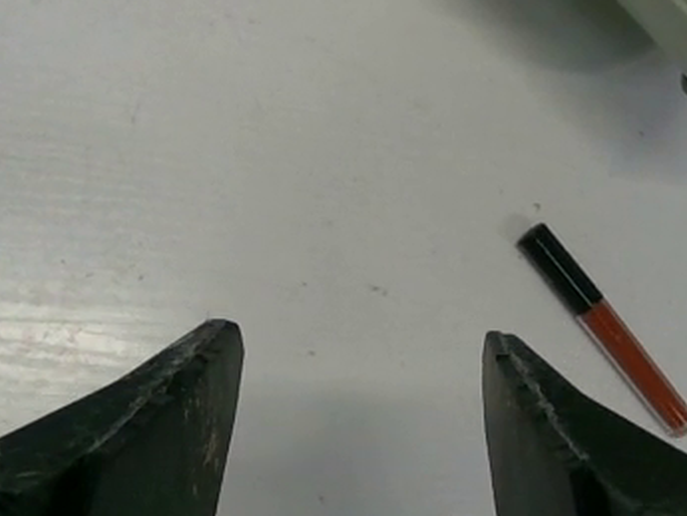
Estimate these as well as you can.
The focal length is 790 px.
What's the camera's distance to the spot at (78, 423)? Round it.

0.10 m.

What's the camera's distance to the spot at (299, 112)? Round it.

0.29 m.

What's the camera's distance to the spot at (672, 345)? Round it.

0.32 m.

